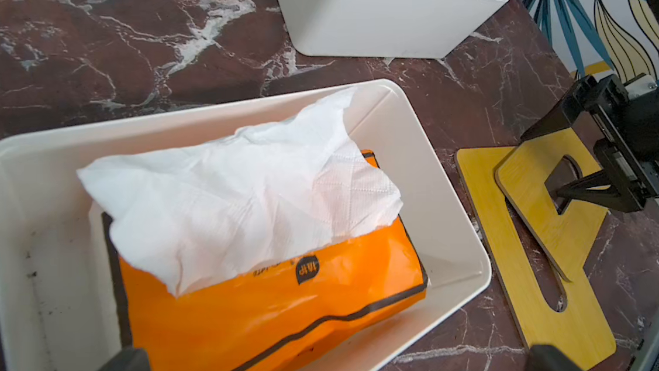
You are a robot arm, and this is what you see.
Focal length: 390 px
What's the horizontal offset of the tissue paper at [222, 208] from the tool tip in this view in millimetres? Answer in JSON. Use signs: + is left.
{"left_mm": 48}
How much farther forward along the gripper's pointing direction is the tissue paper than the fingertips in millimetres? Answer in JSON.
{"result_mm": 74}
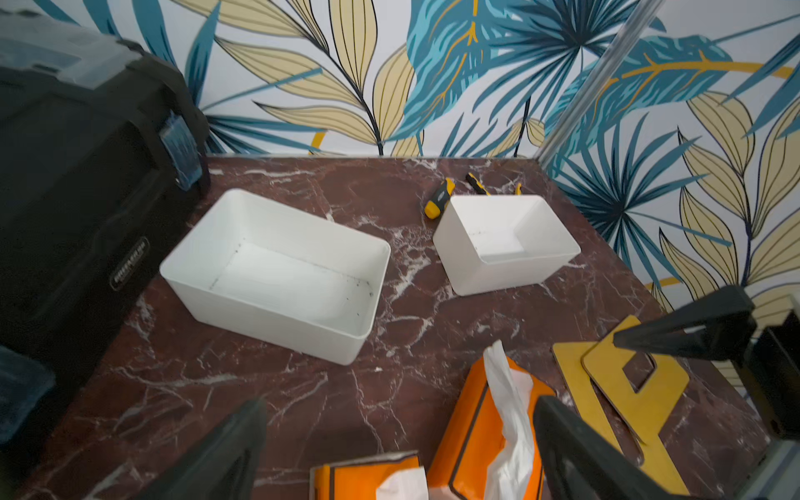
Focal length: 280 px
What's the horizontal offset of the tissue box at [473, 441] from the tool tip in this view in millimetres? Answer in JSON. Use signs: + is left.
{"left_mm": -72}
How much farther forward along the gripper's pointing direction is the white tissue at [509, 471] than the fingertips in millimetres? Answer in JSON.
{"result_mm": 66}
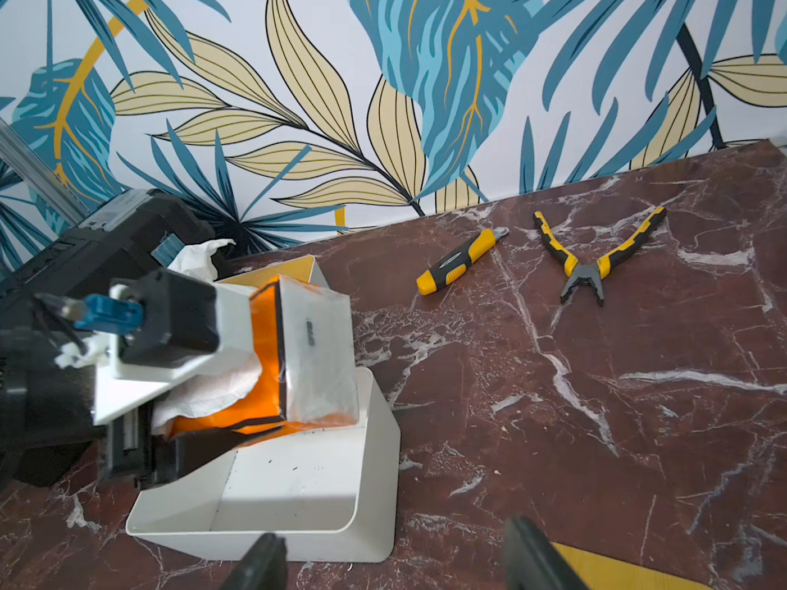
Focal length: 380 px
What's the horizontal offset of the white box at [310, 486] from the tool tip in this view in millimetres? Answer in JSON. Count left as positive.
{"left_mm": 88}
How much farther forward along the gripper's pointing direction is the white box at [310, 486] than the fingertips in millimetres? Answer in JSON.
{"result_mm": 217}
